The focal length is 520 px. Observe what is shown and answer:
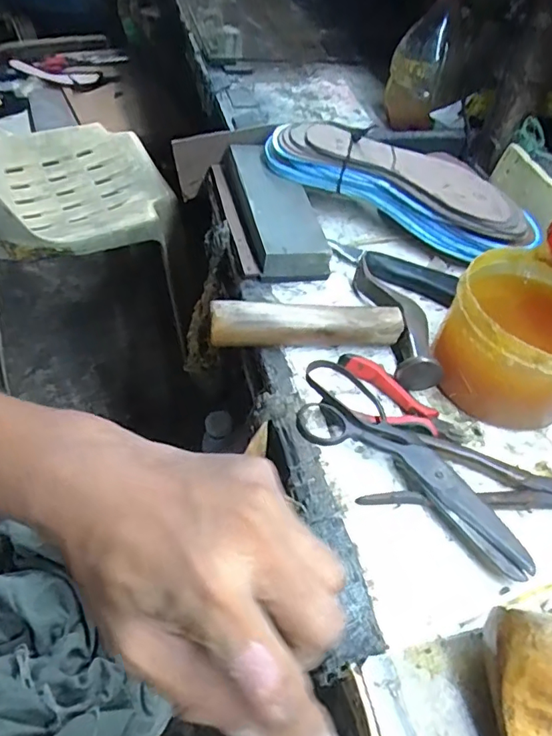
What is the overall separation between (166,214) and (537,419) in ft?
2.808

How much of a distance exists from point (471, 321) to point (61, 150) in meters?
1.116

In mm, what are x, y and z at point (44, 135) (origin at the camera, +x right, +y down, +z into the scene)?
(-533, -536, 1201)

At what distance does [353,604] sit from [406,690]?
0.046m

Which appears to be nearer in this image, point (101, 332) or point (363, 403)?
point (363, 403)

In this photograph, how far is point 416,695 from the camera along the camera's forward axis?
0.263 metres

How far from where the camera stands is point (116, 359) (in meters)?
1.418

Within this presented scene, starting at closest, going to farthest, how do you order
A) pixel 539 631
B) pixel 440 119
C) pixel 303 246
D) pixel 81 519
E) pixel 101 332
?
pixel 81 519 < pixel 539 631 < pixel 303 246 < pixel 440 119 < pixel 101 332

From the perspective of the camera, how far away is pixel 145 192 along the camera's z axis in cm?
106.6

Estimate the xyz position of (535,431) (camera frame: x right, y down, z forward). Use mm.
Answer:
(196, 48, 393)

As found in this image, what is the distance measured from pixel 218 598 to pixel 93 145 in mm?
1191

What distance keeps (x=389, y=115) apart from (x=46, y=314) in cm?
107.9

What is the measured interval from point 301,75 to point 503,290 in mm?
606

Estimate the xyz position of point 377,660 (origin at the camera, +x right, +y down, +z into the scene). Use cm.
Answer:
(5.3, 15.1, 27.0)

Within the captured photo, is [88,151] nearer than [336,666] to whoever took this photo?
No

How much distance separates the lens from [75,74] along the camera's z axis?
1562 millimetres

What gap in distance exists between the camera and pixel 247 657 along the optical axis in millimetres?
182

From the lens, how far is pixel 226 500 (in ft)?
0.697

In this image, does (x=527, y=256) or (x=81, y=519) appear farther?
(x=527, y=256)

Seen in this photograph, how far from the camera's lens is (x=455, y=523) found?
12.65 inches

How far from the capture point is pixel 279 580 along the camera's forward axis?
20.1 cm

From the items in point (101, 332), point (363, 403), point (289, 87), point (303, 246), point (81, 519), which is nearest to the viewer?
point (81, 519)

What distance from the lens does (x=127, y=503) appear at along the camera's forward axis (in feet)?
0.699
